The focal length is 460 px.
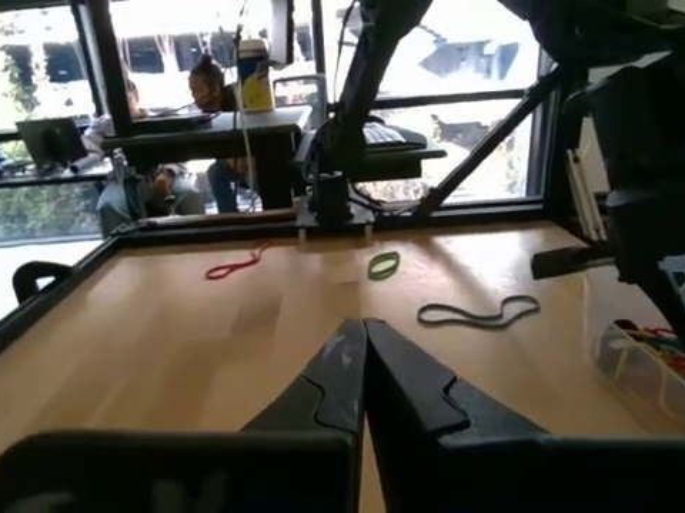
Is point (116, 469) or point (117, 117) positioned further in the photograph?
point (117, 117)

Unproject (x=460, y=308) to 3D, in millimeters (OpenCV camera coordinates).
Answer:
(125, 56, 501)

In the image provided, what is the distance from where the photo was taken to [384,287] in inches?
22.22

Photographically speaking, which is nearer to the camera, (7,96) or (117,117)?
(117,117)

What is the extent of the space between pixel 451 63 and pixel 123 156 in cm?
235.7

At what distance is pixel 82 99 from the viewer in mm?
2703

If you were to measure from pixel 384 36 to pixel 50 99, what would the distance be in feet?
9.48

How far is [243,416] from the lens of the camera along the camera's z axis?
1.167ft

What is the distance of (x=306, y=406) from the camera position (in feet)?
0.21

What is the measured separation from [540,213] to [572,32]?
0.46 meters

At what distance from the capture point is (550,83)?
0.68m

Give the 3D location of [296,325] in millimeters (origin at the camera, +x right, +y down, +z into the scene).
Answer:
(-50, 73, 486)

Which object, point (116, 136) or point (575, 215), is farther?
point (116, 136)

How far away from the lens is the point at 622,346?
0.36 m

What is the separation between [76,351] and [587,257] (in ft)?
1.56

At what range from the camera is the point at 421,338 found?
45.1 cm

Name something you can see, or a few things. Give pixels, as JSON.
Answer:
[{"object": "small green ring", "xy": [384, 264]}]

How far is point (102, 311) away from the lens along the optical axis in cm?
53.7
